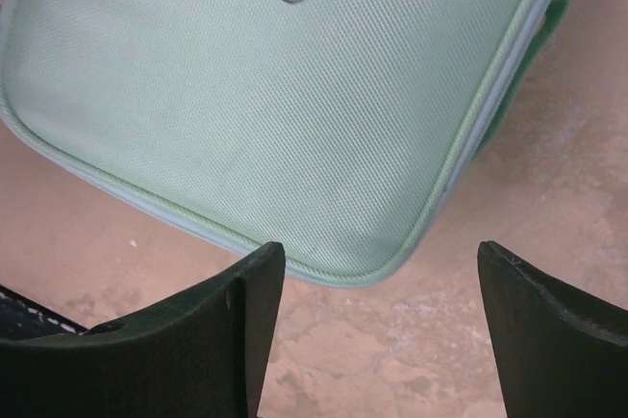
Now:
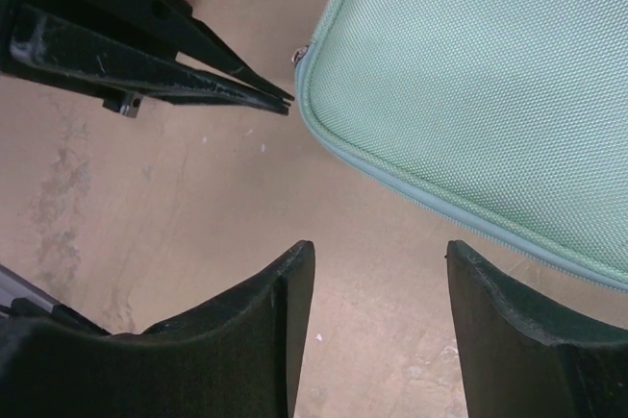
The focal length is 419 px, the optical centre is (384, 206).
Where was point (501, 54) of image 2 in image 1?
[295, 14]
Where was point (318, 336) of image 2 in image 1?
[132, 242]
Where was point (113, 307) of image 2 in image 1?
out of view
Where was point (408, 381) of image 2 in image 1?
hidden
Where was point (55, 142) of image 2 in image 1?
out of view
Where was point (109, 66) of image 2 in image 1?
out of view
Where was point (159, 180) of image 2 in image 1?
out of view
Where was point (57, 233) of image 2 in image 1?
out of view
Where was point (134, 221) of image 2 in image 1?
out of view
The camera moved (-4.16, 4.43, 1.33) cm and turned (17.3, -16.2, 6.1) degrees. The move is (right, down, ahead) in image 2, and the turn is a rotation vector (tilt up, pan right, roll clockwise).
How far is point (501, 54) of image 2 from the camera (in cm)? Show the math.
In image 1: (295, 14)
Lens distortion: small
Corrected for the turn = (295, 14) rotated by (-17.3, 16.2, -6.1) degrees = (406, 158)
Parallax in y = 158 - 54 = 104 px
Pixels from centre = 158 - 206 = -48 px
Depth = (focal length * move down - pixels from centre * move ahead) / parallax = (419 * 4.43 - (-48) * 1.33) / 104 = (1856.17 - (-63.84)) / 104 = 1920.01 / 104 = 18.5 cm
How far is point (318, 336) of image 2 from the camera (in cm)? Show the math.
In image 1: (132, 242)
Lens distortion: small
Corrected for the turn = (132, 242) rotated by (-17.3, 16.2, -6.1) degrees = (272, 385)
Parallax in y = 385 - 336 = 49 px
Pixels from centre = 385 - 206 = 179 px
Depth = (focal length * move down - pixels from centre * move ahead) / parallax = (419 * 4.43 - 179 * 1.33) / 49 = (1856.17 - 238.07) / 49 = 1618.1 / 49 = 33.0 cm
